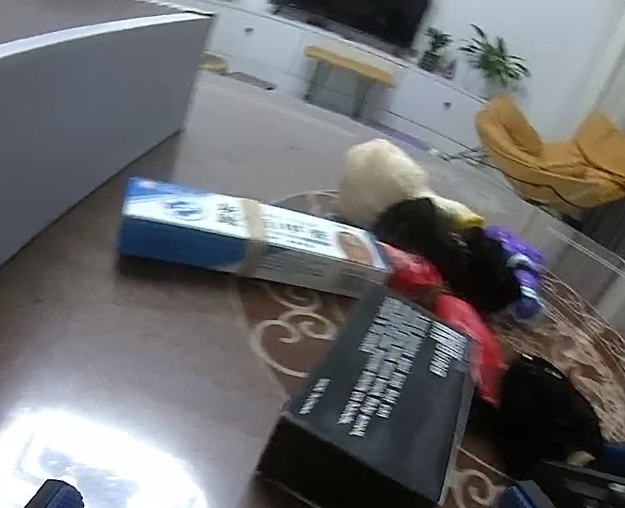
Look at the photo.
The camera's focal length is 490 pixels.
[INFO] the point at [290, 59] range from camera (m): 2.72
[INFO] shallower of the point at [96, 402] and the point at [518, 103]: point at [96, 402]
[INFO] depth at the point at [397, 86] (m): 2.73
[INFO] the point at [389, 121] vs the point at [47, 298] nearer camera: point at [47, 298]
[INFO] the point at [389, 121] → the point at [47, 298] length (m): 2.81
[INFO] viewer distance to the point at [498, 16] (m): 2.48
